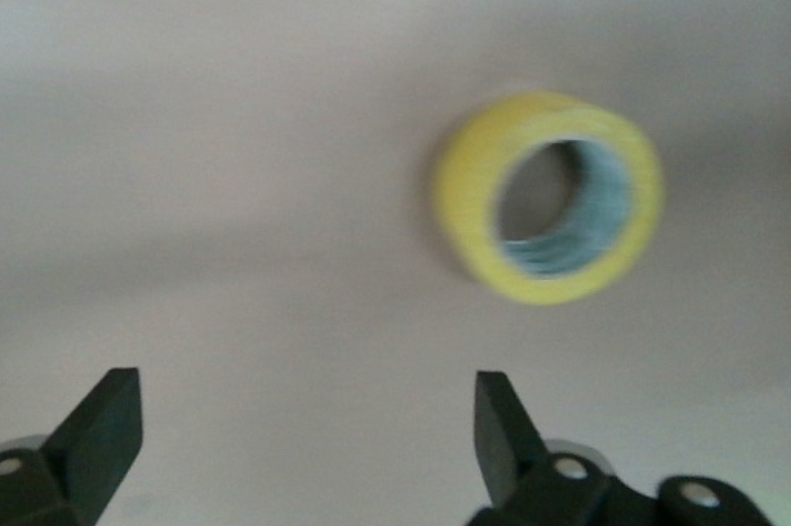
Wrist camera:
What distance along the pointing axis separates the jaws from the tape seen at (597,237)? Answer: 17.8 cm
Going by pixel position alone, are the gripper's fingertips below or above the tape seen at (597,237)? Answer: Below
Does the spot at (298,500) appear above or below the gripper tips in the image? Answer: Below
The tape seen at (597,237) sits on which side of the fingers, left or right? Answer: Right
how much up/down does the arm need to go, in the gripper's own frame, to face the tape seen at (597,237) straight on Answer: Up: 1.6 cm
